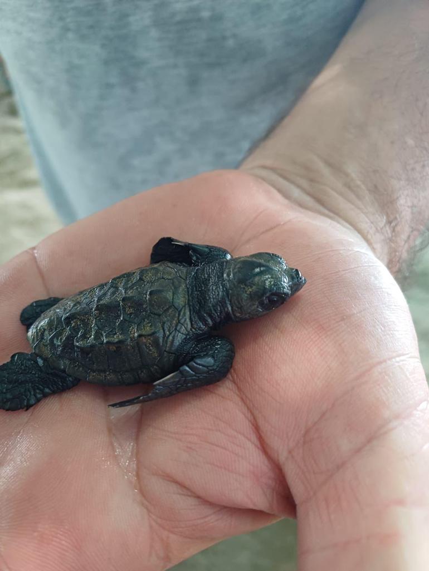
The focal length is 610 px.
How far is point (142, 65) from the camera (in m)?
0.211
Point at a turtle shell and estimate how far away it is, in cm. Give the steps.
Position in the image: (118, 327)
Edge pixels: (38, 354), (187, 303)
Apparent size = √((187 − 38)² + (354 − 303)²) = 157 px
Real size ≈ 4.0 cm
Depth = focal length × real size / apparent size = 610 × 4.0 / 157 = 15.5 cm
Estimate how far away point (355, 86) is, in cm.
19.2
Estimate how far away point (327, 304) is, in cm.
14.2
